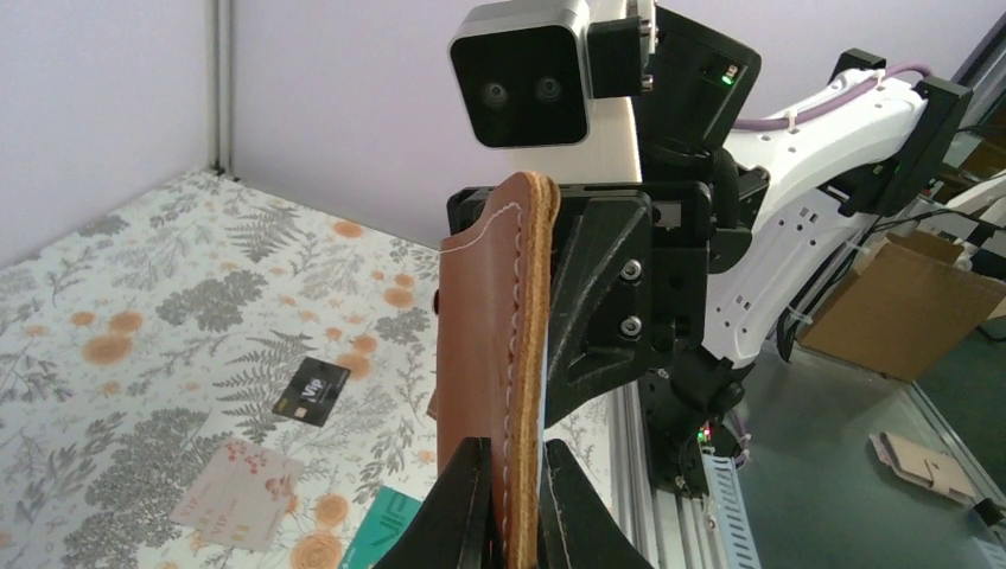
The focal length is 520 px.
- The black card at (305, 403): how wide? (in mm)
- Just about 54 mm.
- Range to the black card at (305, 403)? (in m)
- Approximately 0.530 m.
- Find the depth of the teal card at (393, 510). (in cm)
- Roughly 46.8 cm from the viewpoint.
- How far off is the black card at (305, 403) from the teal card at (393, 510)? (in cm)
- Around 14.7 cm.
